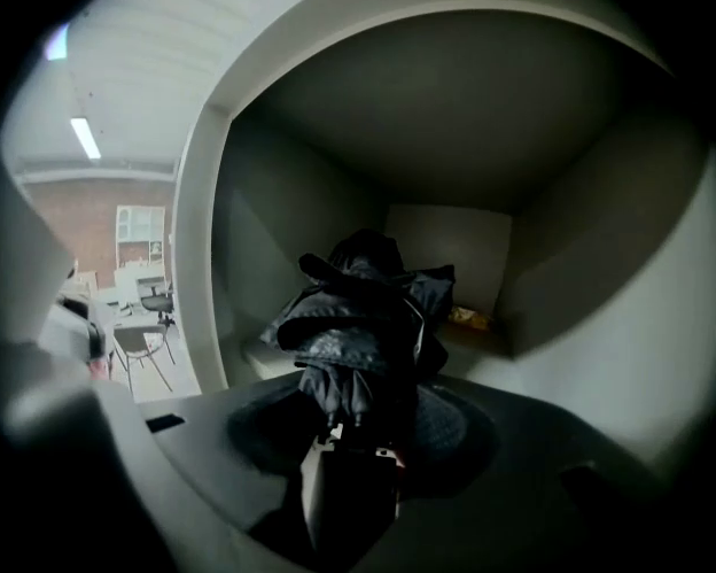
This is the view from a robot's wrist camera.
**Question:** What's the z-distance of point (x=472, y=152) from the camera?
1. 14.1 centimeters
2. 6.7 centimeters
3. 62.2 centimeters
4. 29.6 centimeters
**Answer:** 1. 14.1 centimeters

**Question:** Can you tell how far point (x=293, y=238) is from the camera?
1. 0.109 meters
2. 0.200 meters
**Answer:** 2. 0.200 meters

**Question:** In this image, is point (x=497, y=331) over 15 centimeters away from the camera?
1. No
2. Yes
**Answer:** 2. Yes

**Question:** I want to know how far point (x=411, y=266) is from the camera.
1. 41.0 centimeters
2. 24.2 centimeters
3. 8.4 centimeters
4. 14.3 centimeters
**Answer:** 1. 41.0 centimeters

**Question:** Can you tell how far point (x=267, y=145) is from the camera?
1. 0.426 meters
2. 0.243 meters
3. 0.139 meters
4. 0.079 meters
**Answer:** 3. 0.139 meters

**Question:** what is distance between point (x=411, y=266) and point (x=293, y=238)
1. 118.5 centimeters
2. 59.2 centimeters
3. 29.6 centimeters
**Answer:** 3. 29.6 centimeters

